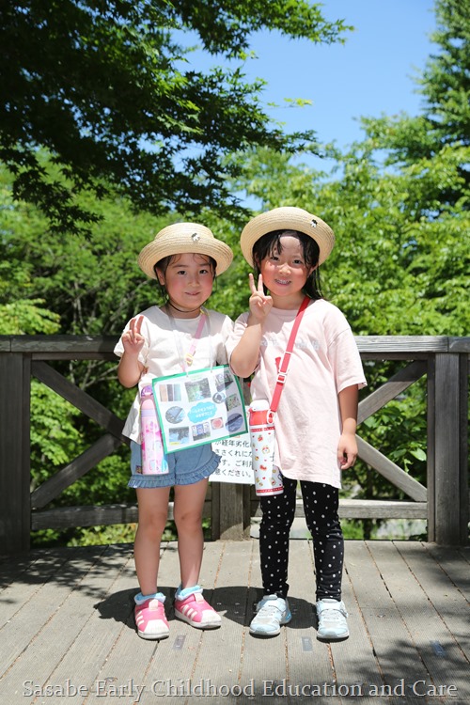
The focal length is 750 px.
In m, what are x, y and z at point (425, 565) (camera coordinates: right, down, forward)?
(0.96, 1.07, 3.76)

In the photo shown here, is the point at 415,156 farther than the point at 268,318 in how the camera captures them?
Yes

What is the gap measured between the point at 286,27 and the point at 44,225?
35.3 ft

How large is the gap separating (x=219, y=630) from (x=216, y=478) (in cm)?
112

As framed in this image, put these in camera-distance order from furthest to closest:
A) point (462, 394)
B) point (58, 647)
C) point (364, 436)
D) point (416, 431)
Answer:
1. point (364, 436)
2. point (416, 431)
3. point (462, 394)
4. point (58, 647)

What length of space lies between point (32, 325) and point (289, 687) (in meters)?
10.9

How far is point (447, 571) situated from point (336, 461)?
1.26 metres

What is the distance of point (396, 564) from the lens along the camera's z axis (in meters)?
3.76

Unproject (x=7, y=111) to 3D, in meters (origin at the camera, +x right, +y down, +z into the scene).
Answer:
(-1.39, -1.47, 4.56)

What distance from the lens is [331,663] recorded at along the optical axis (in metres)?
2.56

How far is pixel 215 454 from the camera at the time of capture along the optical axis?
3.08m

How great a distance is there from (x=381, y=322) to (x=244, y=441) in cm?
639

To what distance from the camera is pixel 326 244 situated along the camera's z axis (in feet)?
9.64

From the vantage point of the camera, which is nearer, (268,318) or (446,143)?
(268,318)

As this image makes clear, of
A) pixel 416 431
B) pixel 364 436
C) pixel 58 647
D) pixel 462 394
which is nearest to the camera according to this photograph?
pixel 58 647

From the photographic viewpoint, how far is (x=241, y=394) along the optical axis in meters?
2.93

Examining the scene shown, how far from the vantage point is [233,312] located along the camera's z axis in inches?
566

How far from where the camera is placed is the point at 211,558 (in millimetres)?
3883

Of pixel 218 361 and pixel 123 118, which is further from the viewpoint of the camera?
pixel 123 118

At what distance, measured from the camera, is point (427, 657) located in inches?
103

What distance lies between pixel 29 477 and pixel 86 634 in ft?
4.72

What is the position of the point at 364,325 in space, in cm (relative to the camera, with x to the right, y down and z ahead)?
(190, -39, 1098)

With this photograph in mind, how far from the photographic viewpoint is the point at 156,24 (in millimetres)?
4723
